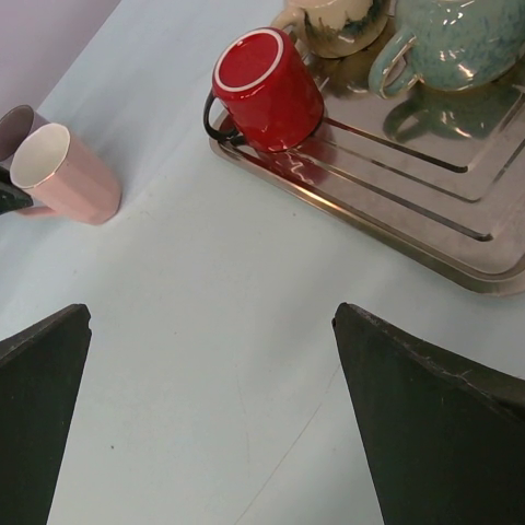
What depth does the camera see the tray at (x=448, y=175) at? Use a full sentence.
The tray at (x=448, y=175) appears at a camera distance of 0.349 m.
What does the red mug at (x=267, y=90) measure across? Use a full sentence.
For the red mug at (x=267, y=90), the width is 0.112 m.
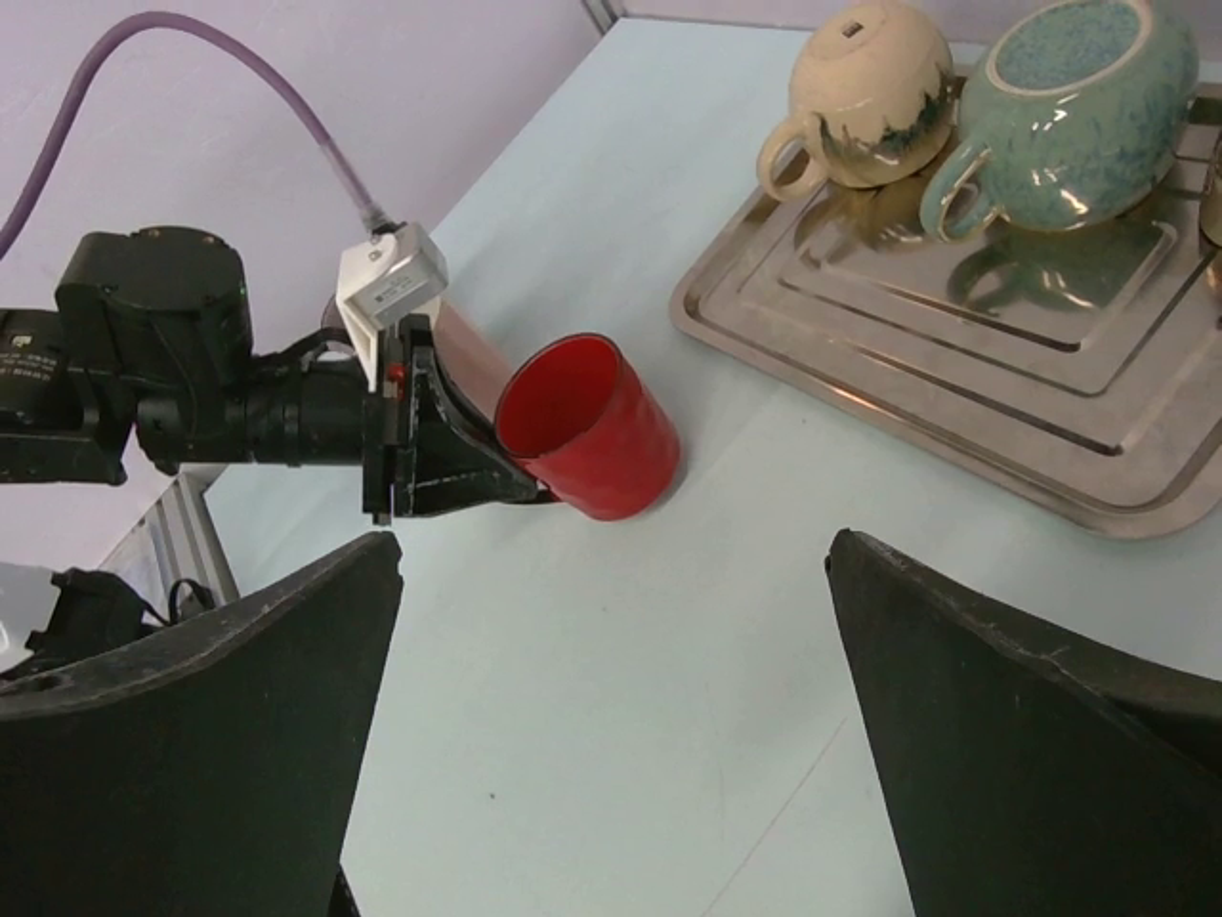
What depth does the camera see the tray at (x=1045, y=362) at? Use a full sentence.
The tray at (x=1045, y=362) appears at a camera distance of 0.383 m.
